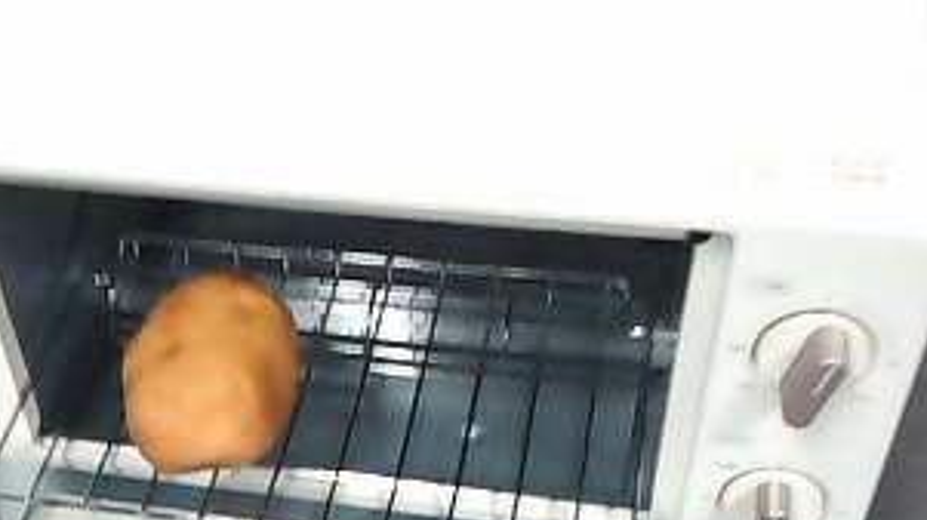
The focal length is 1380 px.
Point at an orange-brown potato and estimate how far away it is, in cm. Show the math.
Pixel: (210, 361)
Edge pixels: (202, 279), (221, 466)
Span in pixels = √((221 − 202)² + (466 − 279)²) = 188 px
Physical span ≈ 7.1 cm
Distance = focal length × physical span ÷ span in pixels = 1380 × 7.1 ÷ 188 = 52.1 cm
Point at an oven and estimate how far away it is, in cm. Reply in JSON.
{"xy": [614, 324], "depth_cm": 64.5}
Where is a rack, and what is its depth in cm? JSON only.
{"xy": [469, 416], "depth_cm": 61.9}
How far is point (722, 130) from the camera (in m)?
0.45
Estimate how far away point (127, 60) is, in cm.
49.8
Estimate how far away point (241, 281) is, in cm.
52.5
